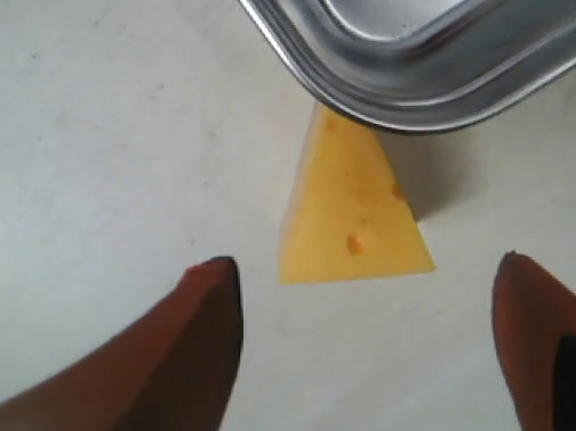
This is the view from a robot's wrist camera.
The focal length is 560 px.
The Euclidean distance from the gripper fingertips to the yellow cheese is 5.3 centimetres.
